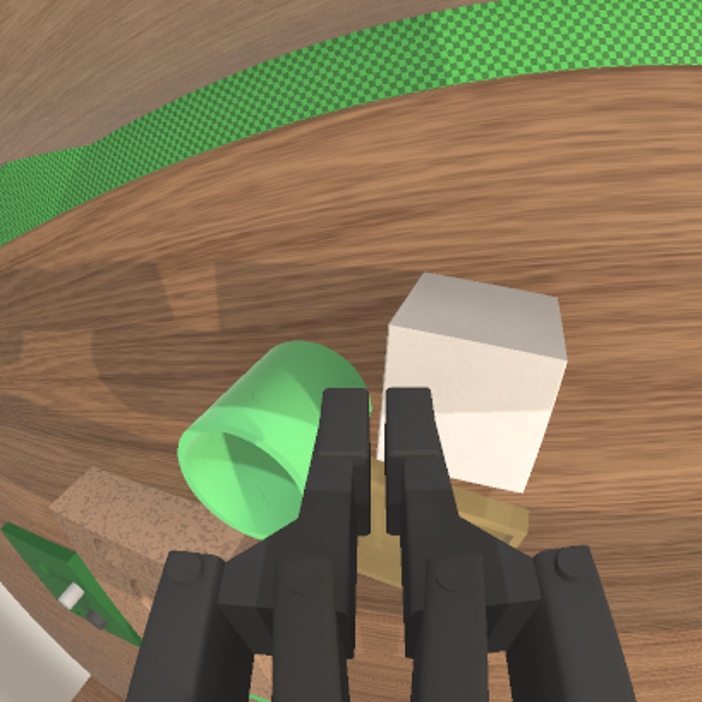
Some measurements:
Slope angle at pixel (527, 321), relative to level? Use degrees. 90
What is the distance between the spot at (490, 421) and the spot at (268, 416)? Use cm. 6
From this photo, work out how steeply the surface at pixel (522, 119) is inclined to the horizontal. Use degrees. 0
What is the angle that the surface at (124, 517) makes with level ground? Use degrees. 90
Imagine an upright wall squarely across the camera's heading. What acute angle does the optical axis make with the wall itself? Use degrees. 34
